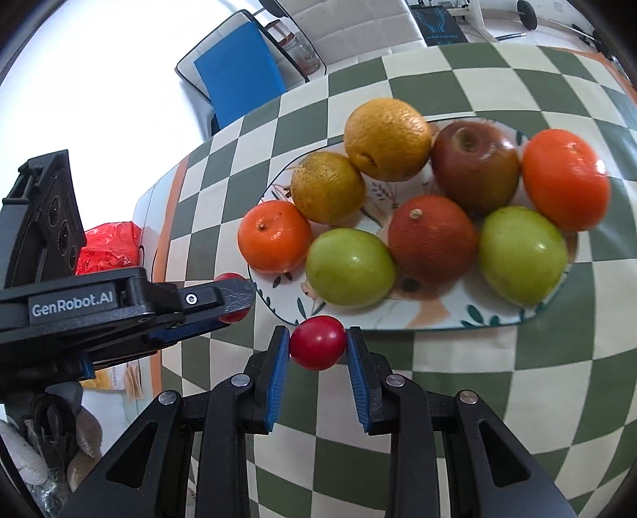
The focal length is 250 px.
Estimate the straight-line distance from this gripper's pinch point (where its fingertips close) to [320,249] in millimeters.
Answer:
54

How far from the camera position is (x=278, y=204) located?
186mm

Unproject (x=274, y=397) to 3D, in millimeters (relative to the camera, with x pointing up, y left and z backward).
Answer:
(-42, 14, -73)

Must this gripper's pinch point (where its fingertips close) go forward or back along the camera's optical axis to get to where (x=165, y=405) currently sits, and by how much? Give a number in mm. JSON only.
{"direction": "back", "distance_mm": 72}

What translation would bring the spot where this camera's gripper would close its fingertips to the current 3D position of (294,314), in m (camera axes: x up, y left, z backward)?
(0.002, 0.019, -0.063)

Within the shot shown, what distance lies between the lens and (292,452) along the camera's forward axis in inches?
7.66

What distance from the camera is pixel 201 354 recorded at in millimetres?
284

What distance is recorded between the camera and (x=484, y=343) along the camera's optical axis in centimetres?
13.7

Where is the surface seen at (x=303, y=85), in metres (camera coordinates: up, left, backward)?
(0.264, 0.019, -0.280)

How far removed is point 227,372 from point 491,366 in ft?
0.859

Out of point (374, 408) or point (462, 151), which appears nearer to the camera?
point (374, 408)

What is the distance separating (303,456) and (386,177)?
24.9 centimetres

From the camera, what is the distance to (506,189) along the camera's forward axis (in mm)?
105

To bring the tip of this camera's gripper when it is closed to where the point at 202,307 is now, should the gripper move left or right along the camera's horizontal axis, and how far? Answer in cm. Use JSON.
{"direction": "left", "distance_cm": 5.8}

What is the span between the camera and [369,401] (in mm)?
68

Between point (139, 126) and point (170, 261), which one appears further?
point (139, 126)

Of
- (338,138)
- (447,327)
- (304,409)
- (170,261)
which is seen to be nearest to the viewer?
(447,327)

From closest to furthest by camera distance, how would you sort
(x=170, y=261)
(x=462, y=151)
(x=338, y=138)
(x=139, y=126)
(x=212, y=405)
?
(x=212, y=405) < (x=462, y=151) < (x=338, y=138) < (x=170, y=261) < (x=139, y=126)

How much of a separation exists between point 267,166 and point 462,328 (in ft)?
0.877

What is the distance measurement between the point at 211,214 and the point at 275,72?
63.0 cm

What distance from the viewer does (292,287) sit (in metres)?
0.211

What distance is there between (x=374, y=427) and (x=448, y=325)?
0.094 m

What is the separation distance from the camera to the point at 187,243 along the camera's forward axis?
34.6 centimetres

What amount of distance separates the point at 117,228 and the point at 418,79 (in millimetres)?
658

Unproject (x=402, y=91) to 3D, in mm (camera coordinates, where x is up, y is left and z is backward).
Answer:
(191, -92, -200)

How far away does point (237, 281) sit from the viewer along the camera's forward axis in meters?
0.135
